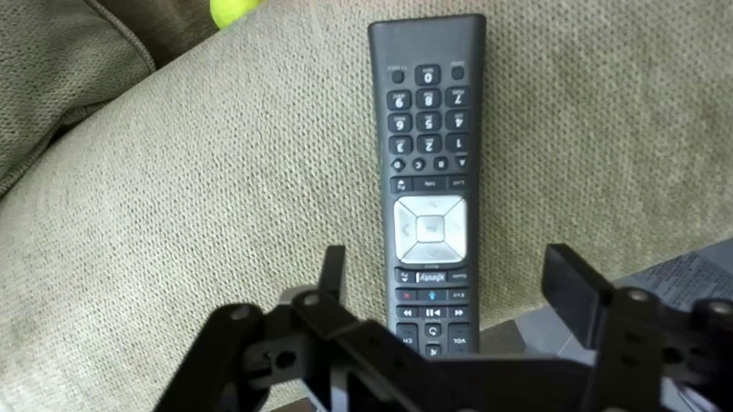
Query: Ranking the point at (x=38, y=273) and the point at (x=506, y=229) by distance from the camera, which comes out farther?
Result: the point at (x=38, y=273)
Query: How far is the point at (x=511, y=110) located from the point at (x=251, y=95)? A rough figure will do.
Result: 14 cm
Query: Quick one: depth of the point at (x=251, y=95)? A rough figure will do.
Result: 23 cm
